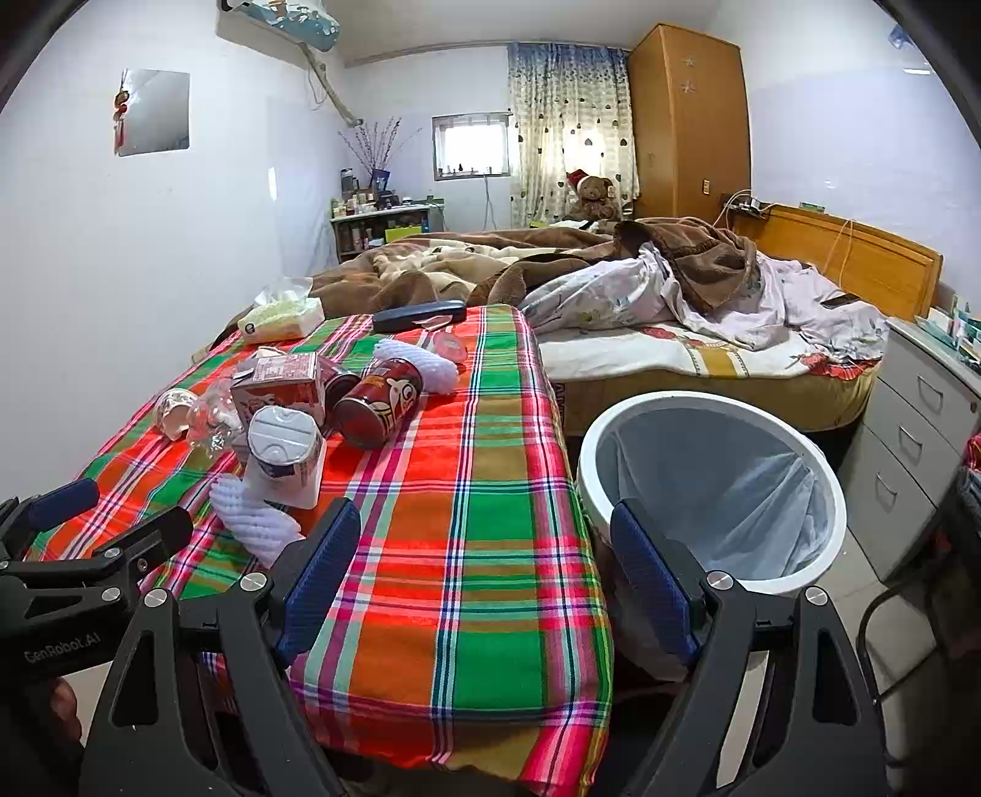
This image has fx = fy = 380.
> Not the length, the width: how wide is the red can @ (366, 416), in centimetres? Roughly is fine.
Roughly 5 centimetres.
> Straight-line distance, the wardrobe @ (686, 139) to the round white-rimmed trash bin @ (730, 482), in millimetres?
The distance is about 2159 millimetres.
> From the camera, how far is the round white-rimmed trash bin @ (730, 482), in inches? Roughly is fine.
It's 13 inches away.
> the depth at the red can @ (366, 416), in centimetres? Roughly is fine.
It's about 29 centimetres away.
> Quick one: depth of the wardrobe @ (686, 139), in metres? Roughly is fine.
Roughly 1.49 metres.
